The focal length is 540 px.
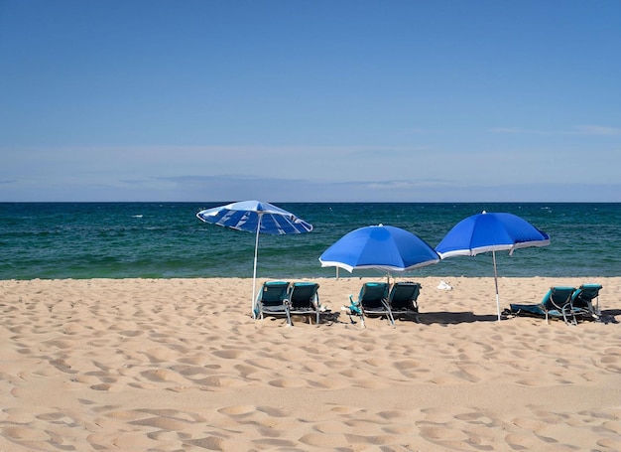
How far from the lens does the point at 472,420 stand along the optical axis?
433 cm

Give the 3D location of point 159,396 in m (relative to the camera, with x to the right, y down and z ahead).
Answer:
(-1.32, 1.49, 4.72)

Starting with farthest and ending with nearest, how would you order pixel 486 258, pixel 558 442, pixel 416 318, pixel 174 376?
pixel 486 258
pixel 416 318
pixel 174 376
pixel 558 442

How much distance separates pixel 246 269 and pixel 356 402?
15250mm

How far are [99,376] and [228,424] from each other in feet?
5.91

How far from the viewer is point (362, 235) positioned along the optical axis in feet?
27.2

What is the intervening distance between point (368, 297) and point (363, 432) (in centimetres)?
461

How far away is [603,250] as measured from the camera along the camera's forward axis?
25.2m

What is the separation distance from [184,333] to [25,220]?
168 feet

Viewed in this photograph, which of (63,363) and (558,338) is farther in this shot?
(558,338)

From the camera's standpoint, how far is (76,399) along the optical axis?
4.57m

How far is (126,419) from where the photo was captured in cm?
415

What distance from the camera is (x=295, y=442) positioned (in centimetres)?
382

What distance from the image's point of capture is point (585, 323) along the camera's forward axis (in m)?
8.55

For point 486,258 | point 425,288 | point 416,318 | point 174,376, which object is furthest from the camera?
point 486,258

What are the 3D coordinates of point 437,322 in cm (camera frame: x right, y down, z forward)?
(201, 152, 855)

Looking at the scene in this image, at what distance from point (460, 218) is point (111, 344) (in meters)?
62.0

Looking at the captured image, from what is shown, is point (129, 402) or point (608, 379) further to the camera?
point (608, 379)

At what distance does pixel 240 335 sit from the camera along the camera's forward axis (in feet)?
23.7

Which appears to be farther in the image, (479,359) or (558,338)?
(558,338)

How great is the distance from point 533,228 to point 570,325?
159 centimetres

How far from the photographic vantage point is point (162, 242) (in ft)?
96.8

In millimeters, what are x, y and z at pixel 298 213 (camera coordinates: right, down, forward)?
(-1758, -1829, 76875)
